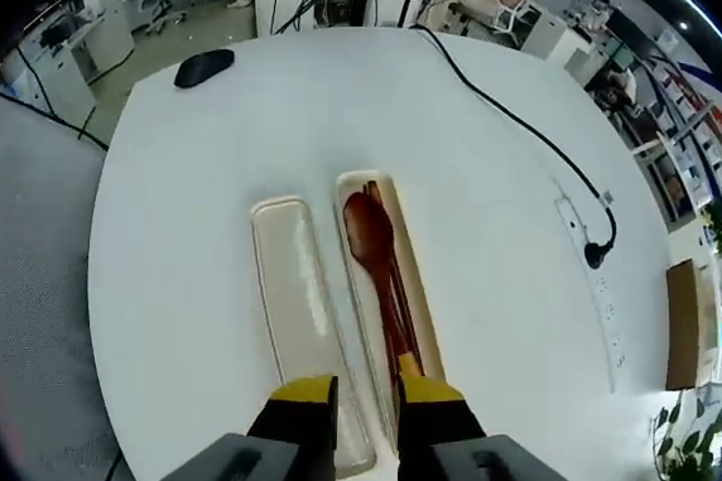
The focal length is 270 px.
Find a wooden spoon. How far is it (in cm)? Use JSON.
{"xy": [370, 234], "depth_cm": 20.6}
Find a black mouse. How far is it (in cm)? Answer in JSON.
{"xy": [202, 66], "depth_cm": 26.3}
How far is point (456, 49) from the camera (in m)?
0.395
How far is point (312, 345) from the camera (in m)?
0.193
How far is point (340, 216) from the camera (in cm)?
23.0
